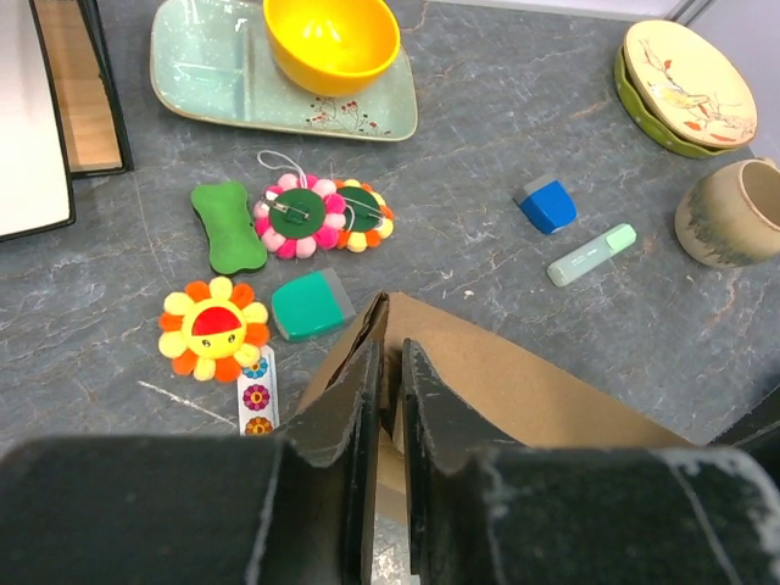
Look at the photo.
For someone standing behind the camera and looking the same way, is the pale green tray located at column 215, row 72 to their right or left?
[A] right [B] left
B
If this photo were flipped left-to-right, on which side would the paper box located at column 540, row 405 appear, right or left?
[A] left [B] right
A
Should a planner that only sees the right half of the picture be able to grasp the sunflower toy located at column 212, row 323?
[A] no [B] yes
A
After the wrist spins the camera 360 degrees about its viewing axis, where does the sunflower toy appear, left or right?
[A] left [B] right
A
